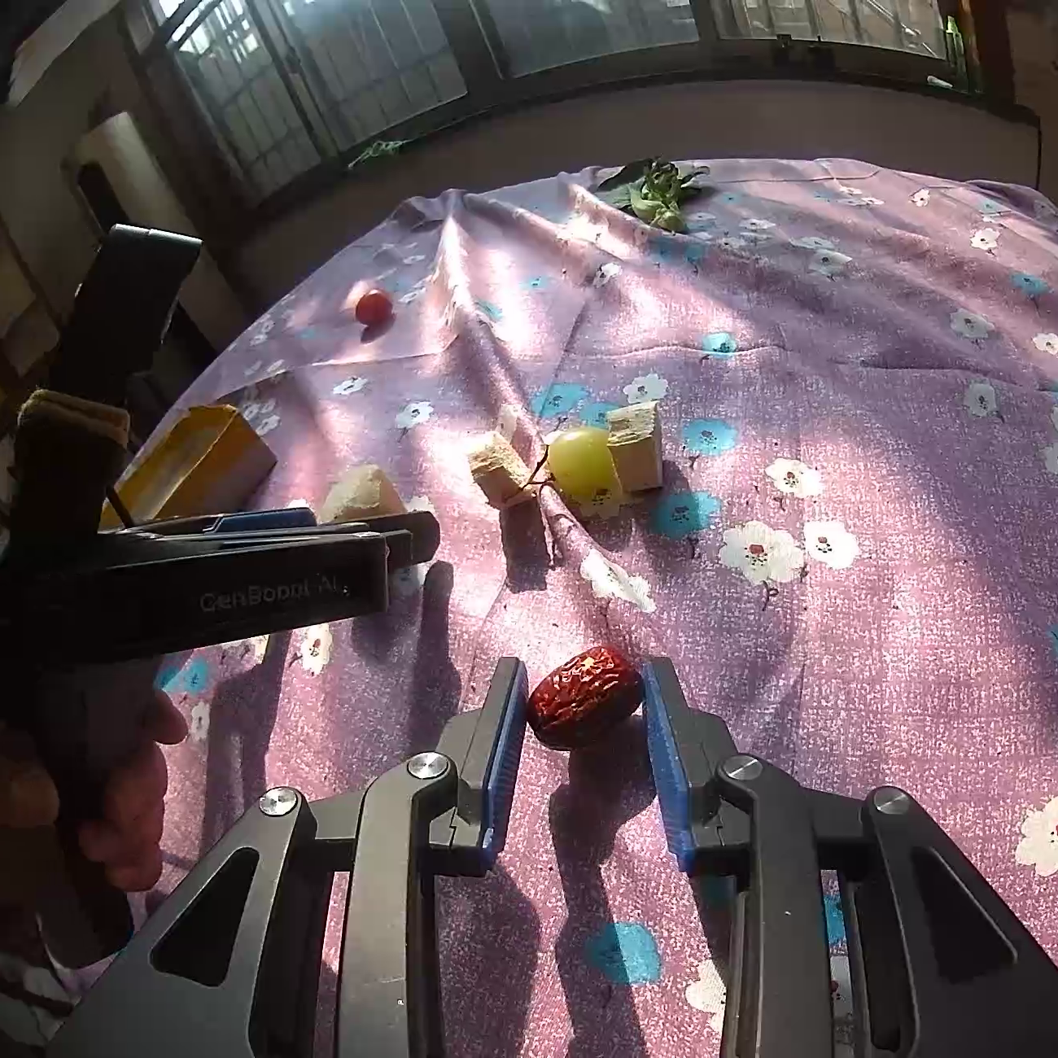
Operator: I'm about to grab the wrinkled red date @ (583, 706). How wide is it (cm)?
Robot: 1.9 cm or so.
Operator: The length of the wrinkled red date @ (583, 706) is what (cm)?
Robot: I'd guess 2.9 cm.
Operator: Estimate depth: the wrinkled red date @ (583, 706). Measure in cm.
Robot: Maybe 11.1 cm.
